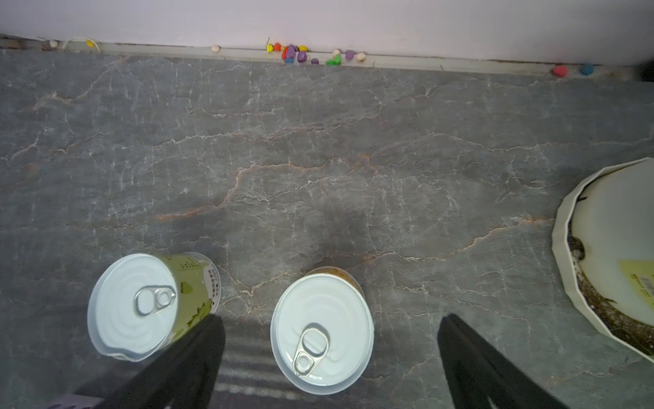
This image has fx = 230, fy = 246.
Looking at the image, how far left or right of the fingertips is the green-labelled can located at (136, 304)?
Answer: About 0.151 meters to the left, I think.
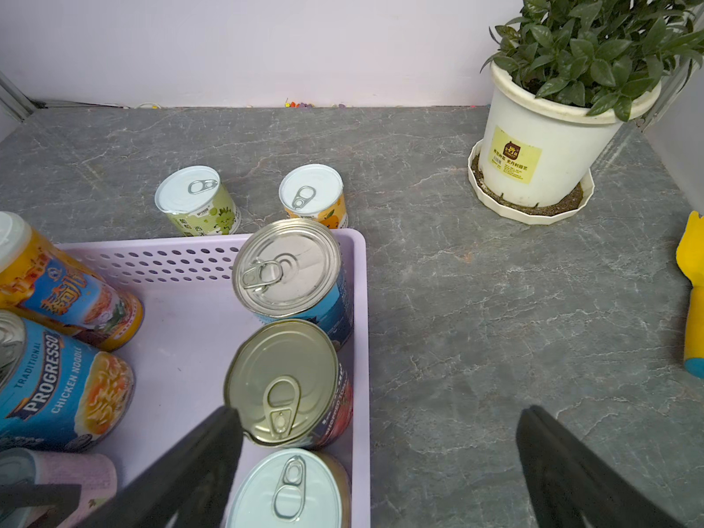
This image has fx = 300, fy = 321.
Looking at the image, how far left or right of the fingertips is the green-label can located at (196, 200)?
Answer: About 0.213 meters to the left, I think.
